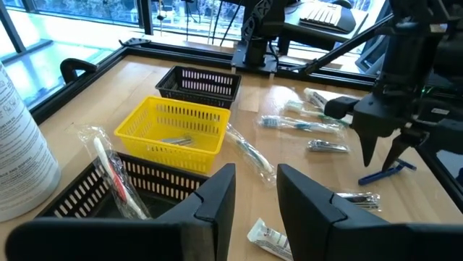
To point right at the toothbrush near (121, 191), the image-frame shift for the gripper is down.
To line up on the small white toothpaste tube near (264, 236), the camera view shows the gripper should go down.
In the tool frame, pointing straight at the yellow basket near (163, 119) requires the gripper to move down.
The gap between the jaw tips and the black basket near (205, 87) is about 45 cm.
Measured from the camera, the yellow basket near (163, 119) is 43 cm away.
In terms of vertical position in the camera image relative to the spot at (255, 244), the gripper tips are further up.
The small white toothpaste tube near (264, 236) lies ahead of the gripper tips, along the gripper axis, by 12 cm.
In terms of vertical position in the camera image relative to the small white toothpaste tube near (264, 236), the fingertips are further up.
